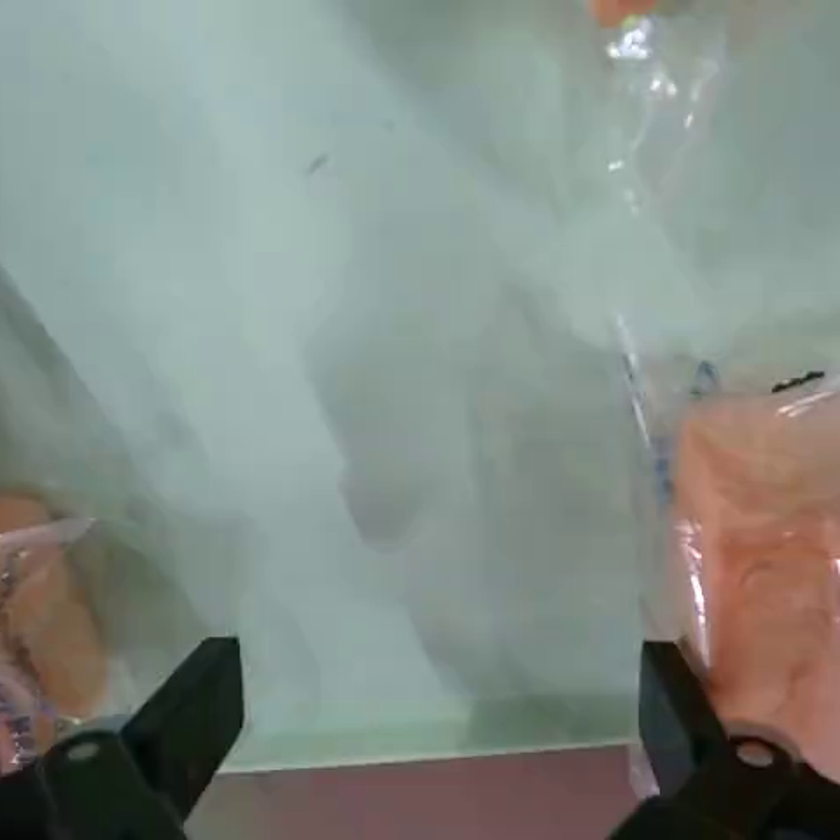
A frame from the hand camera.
Are my finger tips less than 10 cm off from the pack located at <828, 524>? Return JSON. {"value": true}
